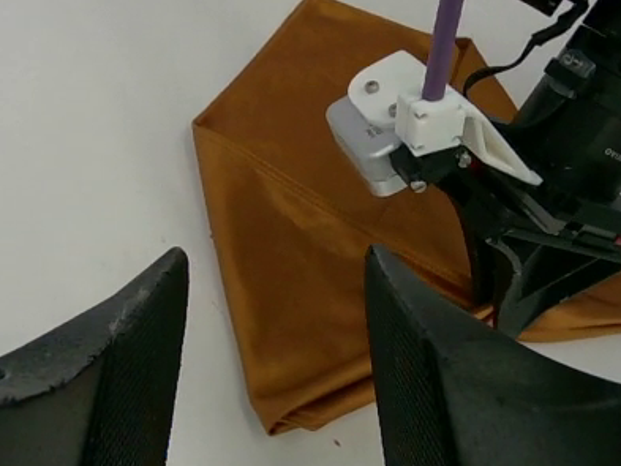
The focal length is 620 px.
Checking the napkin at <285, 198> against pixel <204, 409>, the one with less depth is pixel <204, 409>.
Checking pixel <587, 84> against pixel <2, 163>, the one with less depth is pixel <587, 84>.
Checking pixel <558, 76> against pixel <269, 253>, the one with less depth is pixel <558, 76>.
